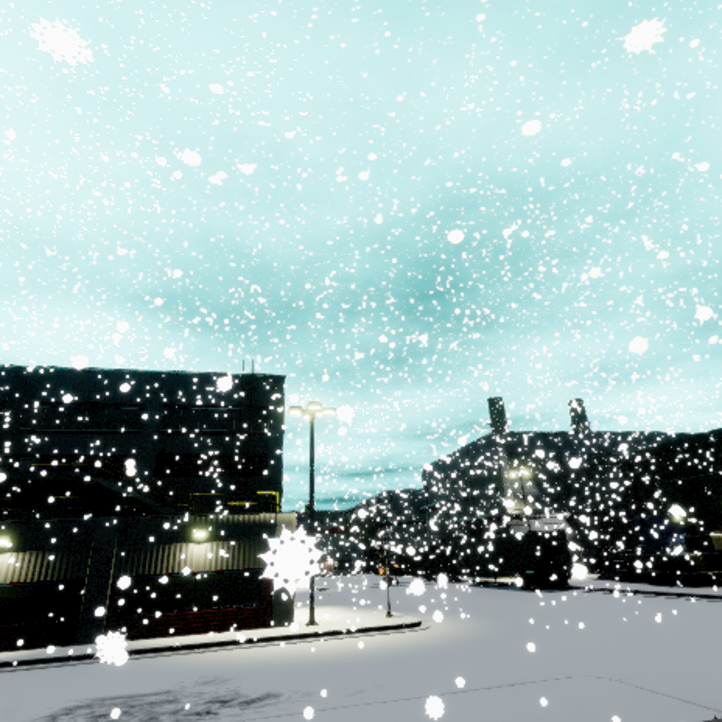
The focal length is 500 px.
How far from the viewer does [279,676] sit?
1474 centimetres

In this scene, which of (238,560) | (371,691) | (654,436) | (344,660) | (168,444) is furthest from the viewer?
(654,436)

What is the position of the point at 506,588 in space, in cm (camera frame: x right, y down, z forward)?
(1190, 1844, 4147)

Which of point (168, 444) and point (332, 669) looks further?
point (168, 444)

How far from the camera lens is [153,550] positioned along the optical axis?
78.0 ft

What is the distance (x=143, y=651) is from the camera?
64.0ft

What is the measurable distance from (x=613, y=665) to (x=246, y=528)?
16775mm

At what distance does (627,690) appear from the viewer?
1006 centimetres

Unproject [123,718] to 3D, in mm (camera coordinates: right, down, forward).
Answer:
(-5150, 7746, 11580)

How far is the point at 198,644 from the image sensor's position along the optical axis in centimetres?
1998

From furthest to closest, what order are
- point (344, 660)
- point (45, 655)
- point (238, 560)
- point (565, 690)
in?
point (238, 560)
point (45, 655)
point (344, 660)
point (565, 690)

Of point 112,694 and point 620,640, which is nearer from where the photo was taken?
point 112,694

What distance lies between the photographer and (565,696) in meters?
9.93

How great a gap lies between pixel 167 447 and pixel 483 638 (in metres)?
22.7

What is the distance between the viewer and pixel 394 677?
13.6 meters

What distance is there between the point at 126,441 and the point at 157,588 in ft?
39.6

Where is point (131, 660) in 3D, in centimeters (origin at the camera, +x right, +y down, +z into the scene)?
(-819, 1067, 1888)

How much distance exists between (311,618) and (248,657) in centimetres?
586

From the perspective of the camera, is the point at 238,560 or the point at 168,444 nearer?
the point at 238,560

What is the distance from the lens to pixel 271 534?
25.1 meters

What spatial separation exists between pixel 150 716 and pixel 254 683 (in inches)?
123

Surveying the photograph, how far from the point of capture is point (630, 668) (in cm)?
1295

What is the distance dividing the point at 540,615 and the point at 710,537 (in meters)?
13.7
